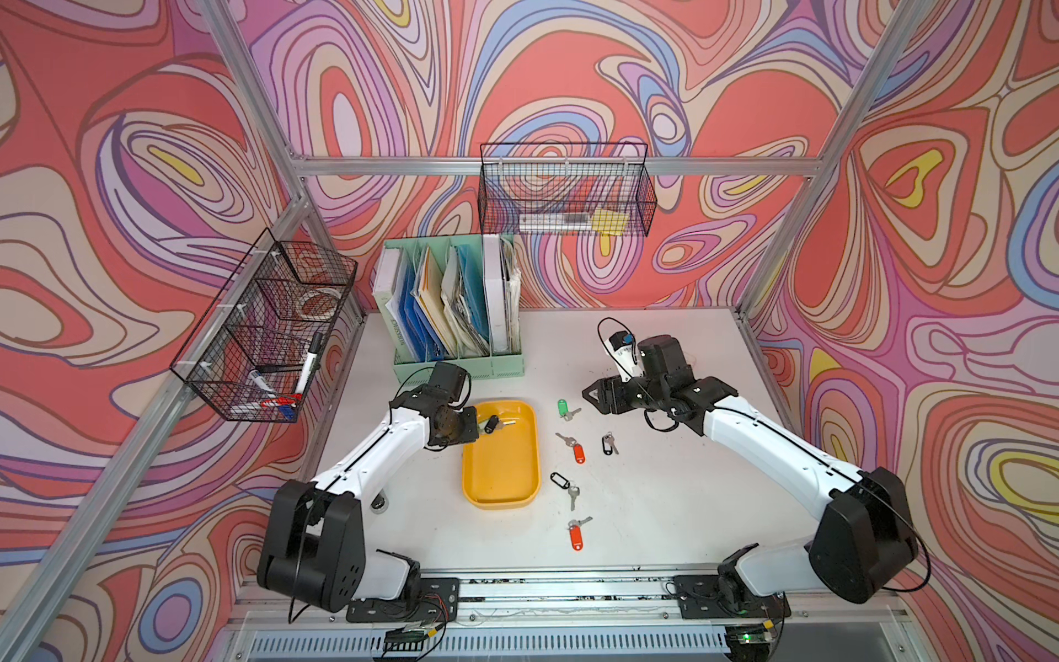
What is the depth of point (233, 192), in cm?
75.5
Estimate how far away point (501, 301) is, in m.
0.975
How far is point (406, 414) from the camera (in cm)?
59.2
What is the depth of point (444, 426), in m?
0.661
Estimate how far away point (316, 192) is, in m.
0.969
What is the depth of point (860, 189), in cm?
82.9
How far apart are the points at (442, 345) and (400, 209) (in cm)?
35.6
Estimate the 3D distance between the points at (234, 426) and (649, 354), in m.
0.778
